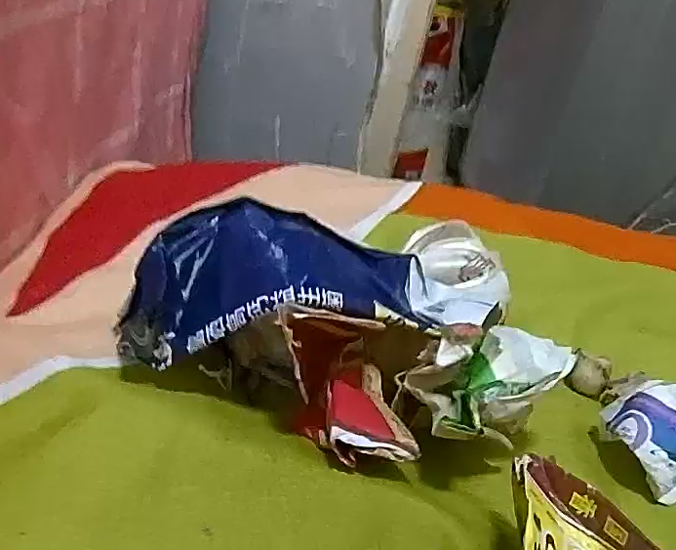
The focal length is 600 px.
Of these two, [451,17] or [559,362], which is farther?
[451,17]

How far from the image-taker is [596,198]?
113.3 cm

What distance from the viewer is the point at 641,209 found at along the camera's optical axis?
1.143m

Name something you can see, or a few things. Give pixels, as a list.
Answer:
- yellow torn wrapper [575,542]

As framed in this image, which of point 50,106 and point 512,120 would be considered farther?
point 512,120

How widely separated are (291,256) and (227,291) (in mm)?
20

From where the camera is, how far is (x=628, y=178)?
1109 mm

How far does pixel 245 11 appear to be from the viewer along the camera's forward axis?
2.050ft

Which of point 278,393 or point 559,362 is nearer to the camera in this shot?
point 559,362

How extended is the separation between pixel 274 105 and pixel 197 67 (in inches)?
4.69

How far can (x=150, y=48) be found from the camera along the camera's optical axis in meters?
0.429

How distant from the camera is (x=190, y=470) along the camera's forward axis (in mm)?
143

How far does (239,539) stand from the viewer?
5.08 inches

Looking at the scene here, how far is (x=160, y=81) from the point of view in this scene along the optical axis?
47.2 cm

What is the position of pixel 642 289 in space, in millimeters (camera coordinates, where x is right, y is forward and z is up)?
(152, 276, -3)

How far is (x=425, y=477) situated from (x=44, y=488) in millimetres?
106

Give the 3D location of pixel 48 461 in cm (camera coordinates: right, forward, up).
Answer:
(-7.8, 13.8, -4.2)
